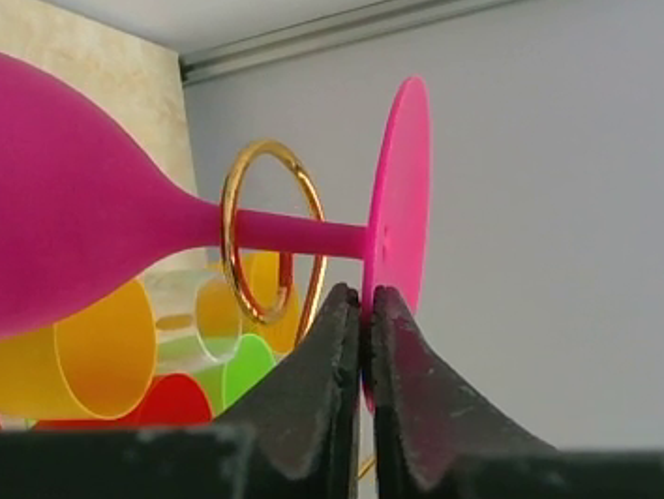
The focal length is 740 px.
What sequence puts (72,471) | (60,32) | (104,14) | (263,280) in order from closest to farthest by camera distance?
(72,471) → (263,280) → (60,32) → (104,14)

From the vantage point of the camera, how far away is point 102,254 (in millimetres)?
159

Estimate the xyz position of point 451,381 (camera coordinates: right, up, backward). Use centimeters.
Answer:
(1.6, -1.7, -9.6)

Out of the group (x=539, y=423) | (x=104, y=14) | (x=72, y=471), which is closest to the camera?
(x=72, y=471)

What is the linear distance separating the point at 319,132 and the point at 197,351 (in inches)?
16.79

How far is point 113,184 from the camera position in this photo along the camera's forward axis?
0.525 feet

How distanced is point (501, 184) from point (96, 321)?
0.46 m

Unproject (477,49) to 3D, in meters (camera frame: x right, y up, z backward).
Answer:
(0.152, 0.209, -0.750)

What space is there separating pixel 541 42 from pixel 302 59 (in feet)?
0.86

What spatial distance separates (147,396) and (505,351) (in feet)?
1.41

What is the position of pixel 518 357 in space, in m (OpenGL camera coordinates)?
(0.191, -0.109, -0.746)

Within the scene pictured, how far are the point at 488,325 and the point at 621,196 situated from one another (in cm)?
18.6

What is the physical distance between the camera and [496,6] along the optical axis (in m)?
0.74

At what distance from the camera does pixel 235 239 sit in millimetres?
154

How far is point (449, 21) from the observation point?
760 millimetres

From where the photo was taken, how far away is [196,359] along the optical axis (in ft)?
1.47

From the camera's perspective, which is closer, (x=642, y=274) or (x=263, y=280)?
(x=263, y=280)

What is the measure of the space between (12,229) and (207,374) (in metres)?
0.34

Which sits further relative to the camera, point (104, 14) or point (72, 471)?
point (104, 14)

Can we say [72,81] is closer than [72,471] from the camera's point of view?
No

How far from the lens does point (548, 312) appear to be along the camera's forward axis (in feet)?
2.41

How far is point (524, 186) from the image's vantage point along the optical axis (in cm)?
73.9

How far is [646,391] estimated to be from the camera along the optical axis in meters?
0.70
